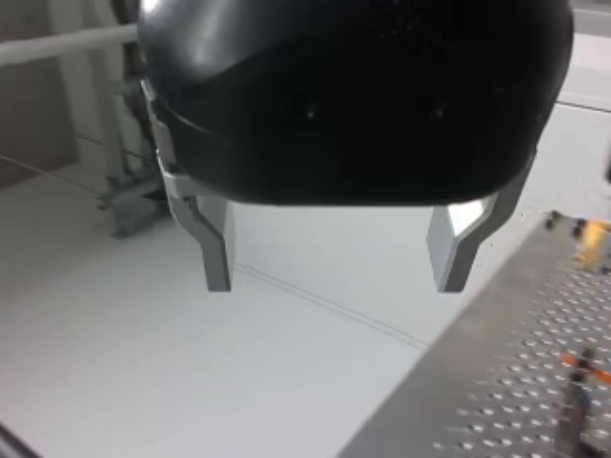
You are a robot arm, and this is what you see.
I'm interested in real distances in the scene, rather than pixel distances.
Measured point to point, the spot at 590,100 and the spot at 335,220 are 0.71 metres apart.
Measured point to point, the spot at 104,355 and the spot at 77,81 are 1.40 metres apart.
Measured point to point, the spot at 94,260 and the spot at 27,81 are 0.95 metres apart.
Out of the spot at 590,100 and the spot at 27,81, the one further from the camera is the spot at 27,81.
